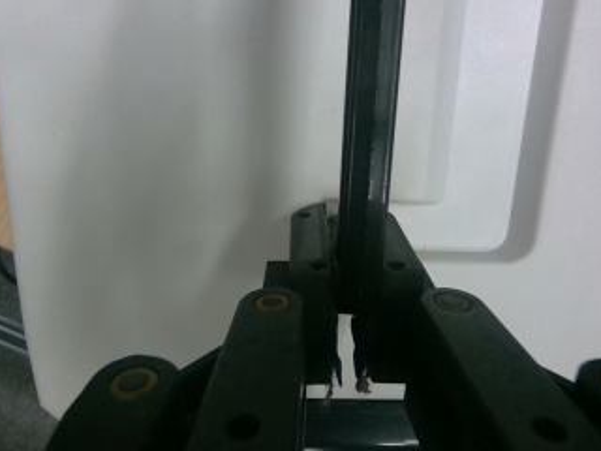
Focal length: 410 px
**Between point (2, 275) and point (391, 307), how far is it (centimetres)? Round it. Leave out the unit.**
122

**Please give distance of point (17, 423) from point (19, 333). (in centimetres) Round it. Leave out the unit.**
28

**Guess how far point (19, 333) is from the lens. (in centimetres) Round it. Leave out the unit.**
106

